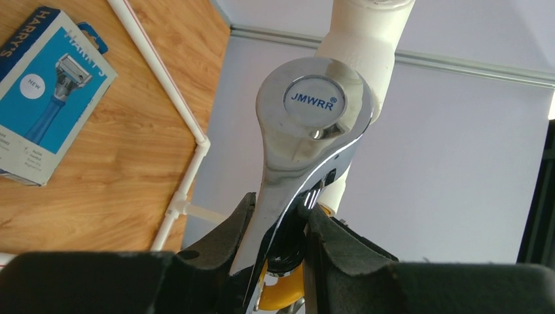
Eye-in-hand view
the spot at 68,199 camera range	43.6 cm
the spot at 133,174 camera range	57.1 cm
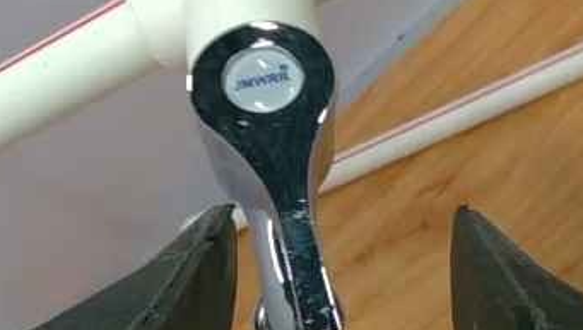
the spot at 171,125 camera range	66.2 cm
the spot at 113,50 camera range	22.3 cm
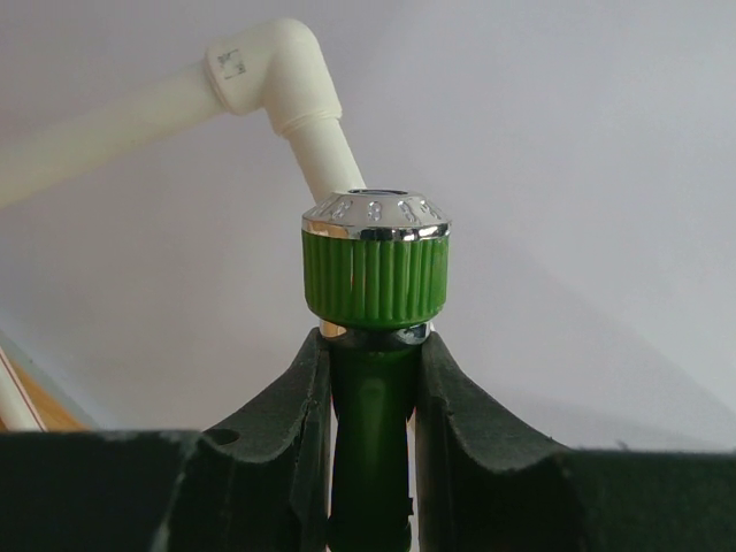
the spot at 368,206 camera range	11.6 cm
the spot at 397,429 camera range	11.8 cm
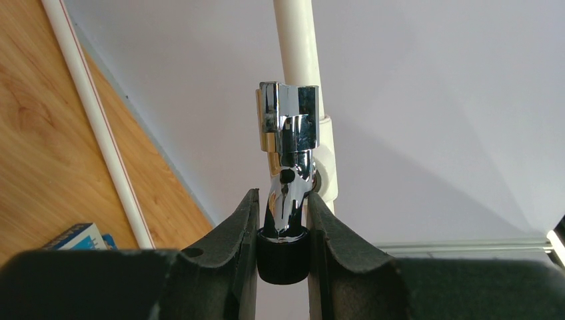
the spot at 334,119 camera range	59.1 cm
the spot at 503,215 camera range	77.1 cm
